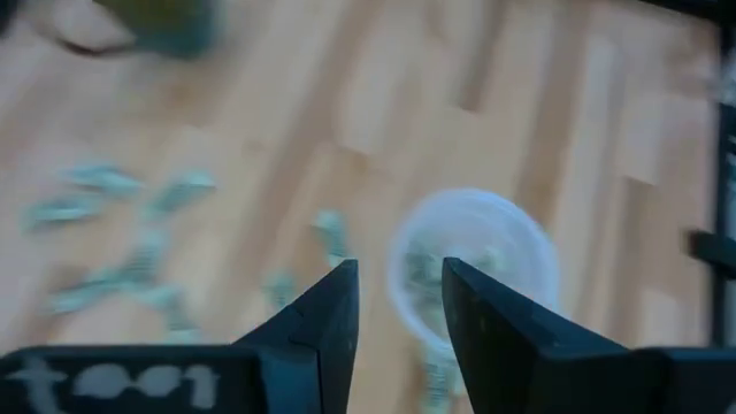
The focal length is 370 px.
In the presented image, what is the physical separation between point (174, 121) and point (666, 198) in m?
0.466

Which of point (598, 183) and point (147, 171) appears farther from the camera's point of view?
point (598, 183)

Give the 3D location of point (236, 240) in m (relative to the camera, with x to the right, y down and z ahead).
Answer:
(-0.112, 0.025, 0.310)

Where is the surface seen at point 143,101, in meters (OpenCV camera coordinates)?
(-0.213, -0.102, 0.346)

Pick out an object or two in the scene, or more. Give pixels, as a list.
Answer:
- clear cup (492, 236)

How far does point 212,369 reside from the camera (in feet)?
0.114

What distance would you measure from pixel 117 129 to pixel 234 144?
10.6cm

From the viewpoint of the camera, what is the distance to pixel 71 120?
0.335m

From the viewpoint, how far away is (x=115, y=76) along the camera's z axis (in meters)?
0.352

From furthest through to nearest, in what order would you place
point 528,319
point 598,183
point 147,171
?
point 598,183
point 147,171
point 528,319

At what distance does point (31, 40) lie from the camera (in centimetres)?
35.9

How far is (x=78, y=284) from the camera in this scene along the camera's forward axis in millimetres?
288

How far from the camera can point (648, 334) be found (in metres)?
0.308

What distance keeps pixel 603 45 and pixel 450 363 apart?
0.372 metres

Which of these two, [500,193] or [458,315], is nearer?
[458,315]

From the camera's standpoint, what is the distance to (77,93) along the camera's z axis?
344 mm

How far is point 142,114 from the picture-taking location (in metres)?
0.341

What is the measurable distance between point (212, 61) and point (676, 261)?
0.471m
